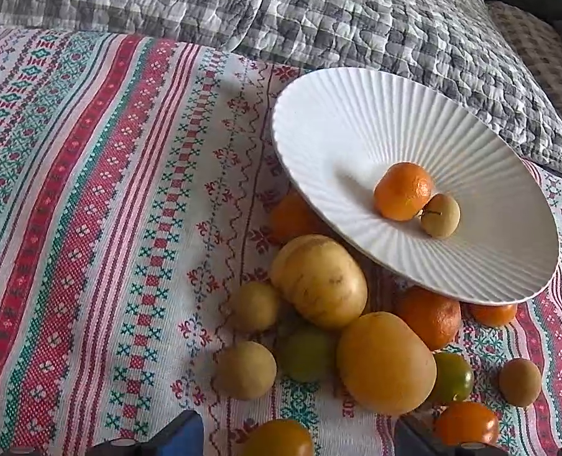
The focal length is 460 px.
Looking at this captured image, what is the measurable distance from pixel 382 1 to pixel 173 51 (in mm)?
209

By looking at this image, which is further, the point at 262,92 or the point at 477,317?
the point at 262,92

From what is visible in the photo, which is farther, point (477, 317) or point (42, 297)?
point (477, 317)

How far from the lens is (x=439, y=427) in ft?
0.67

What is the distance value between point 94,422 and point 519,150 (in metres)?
0.40

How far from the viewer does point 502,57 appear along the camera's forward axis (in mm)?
443

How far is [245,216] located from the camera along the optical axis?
264mm

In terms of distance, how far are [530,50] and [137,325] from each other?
0.69 metres

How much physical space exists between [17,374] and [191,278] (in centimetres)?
9.7

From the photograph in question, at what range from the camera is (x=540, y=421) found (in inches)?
9.14

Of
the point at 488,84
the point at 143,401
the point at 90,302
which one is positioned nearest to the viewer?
the point at 143,401

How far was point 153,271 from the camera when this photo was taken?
0.22 m

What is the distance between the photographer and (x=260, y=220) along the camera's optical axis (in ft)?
0.87

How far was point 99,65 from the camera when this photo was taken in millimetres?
315

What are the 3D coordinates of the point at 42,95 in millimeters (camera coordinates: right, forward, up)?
(-163, 283, 99)

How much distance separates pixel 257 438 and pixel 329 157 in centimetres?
18.2

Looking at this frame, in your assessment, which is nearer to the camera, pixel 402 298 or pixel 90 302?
pixel 90 302

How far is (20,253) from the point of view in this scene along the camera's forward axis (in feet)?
0.69

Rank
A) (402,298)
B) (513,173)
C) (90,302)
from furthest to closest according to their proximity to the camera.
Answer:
(513,173), (402,298), (90,302)

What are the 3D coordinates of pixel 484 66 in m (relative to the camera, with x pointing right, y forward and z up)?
(0.191, 0.399, 0.164)

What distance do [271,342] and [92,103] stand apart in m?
0.20

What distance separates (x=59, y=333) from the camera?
0.19 m

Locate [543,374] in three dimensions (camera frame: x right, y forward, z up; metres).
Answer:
(0.171, 0.255, -0.089)
